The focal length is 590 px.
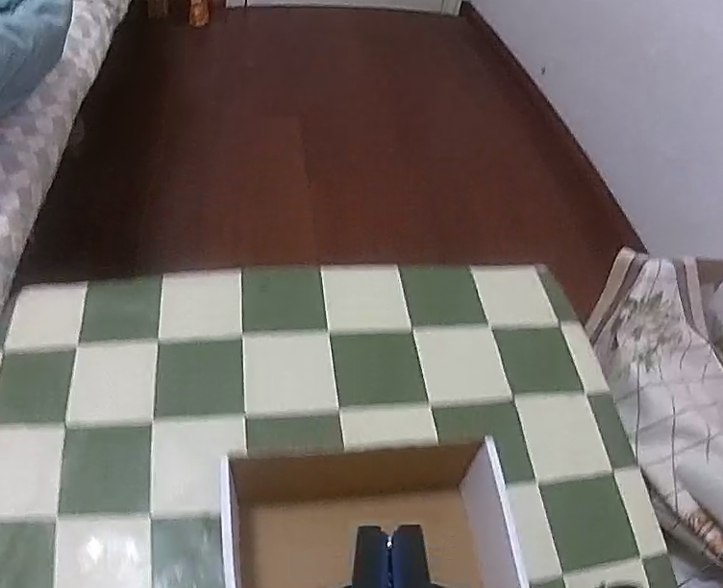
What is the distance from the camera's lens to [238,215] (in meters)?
1.315

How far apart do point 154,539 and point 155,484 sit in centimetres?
4.4

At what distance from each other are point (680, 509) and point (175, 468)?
688 mm

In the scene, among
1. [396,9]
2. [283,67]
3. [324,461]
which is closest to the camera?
[324,461]

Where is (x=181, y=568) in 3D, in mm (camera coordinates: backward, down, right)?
(-374, 191, -132)

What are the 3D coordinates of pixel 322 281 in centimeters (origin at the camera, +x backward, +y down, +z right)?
(-57.3, -1.2, -3.8)

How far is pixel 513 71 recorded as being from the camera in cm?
193.0

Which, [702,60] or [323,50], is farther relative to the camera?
[323,50]

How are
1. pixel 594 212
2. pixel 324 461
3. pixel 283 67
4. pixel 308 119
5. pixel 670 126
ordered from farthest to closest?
1. pixel 283 67
2. pixel 308 119
3. pixel 594 212
4. pixel 670 126
5. pixel 324 461

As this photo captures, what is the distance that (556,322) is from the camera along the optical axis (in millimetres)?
576

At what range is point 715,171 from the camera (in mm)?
1036

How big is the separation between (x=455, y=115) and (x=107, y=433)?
5.056ft

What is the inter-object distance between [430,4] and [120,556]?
8.037 ft

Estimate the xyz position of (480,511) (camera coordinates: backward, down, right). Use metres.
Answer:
(-0.397, 0.155, 0.086)

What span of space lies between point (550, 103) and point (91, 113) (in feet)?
4.528

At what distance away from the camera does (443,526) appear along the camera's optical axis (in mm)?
417

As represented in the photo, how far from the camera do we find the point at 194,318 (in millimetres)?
526

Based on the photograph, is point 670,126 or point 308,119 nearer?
point 670,126

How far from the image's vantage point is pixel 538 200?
1502mm

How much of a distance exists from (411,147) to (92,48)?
88.5cm

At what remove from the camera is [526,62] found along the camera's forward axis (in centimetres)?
185.5

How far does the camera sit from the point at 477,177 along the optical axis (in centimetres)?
152.7

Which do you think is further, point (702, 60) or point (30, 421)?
point (702, 60)
